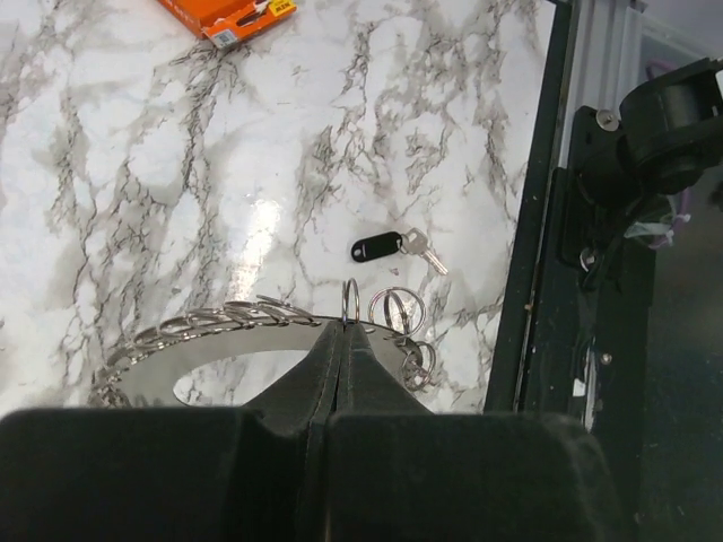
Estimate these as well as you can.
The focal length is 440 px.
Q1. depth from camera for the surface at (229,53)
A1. 42.0 cm

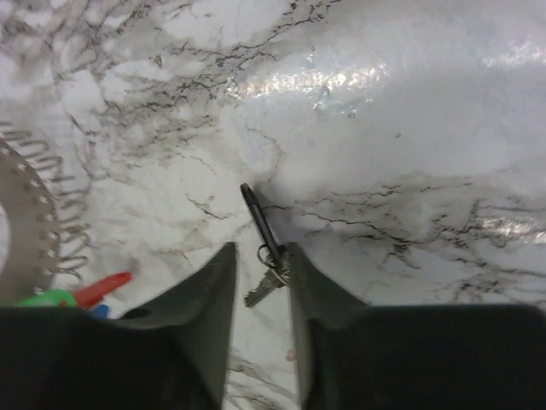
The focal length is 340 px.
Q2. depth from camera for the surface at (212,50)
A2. 16.6 cm

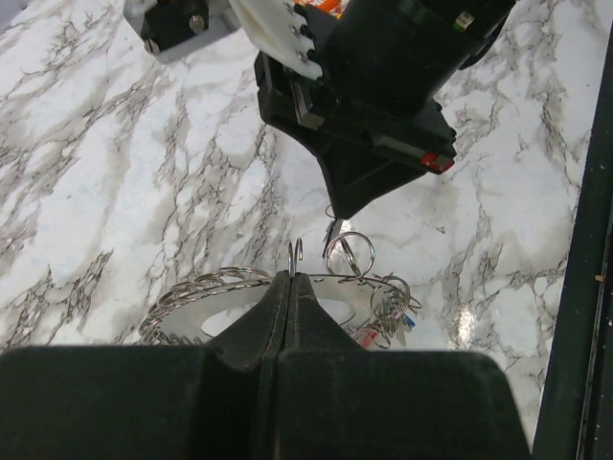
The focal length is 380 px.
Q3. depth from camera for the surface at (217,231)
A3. 34.7 cm

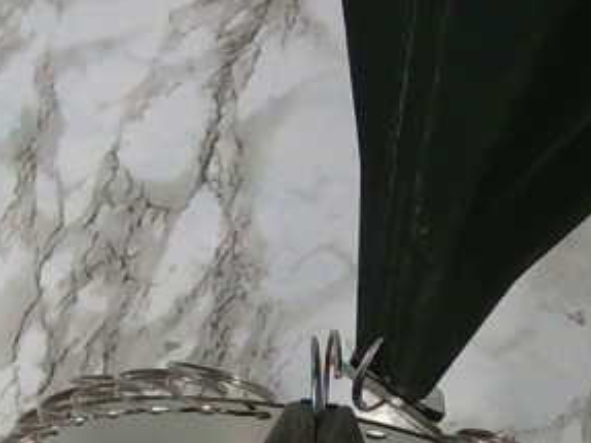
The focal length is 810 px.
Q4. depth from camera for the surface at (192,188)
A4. 41.2 cm

